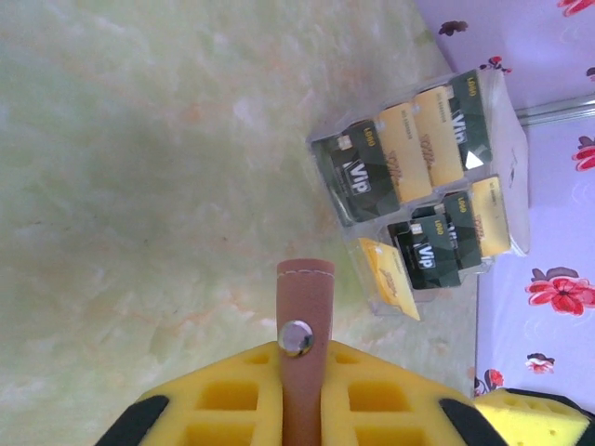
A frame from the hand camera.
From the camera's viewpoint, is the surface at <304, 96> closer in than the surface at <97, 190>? No
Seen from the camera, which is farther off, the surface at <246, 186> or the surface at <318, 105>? The surface at <318, 105>
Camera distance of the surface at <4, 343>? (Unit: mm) 146 mm
